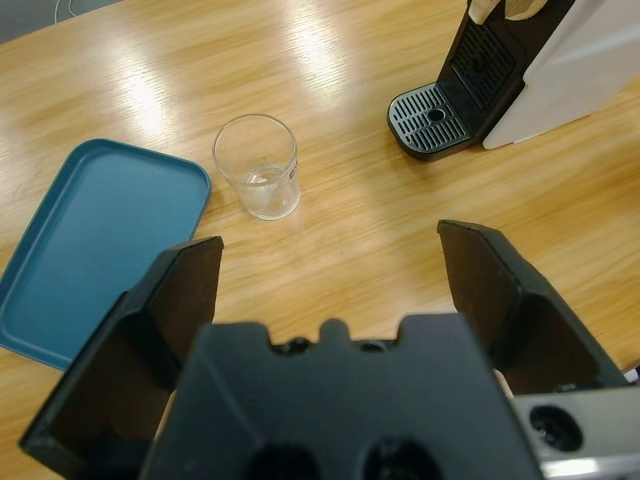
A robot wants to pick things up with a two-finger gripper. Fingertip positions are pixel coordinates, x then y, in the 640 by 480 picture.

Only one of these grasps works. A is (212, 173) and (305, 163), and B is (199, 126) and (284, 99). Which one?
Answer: A

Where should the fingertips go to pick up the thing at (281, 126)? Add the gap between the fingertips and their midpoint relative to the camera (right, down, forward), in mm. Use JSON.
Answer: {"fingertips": [[213, 174], [303, 147]], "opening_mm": 90, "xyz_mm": [-65, -95, 287]}

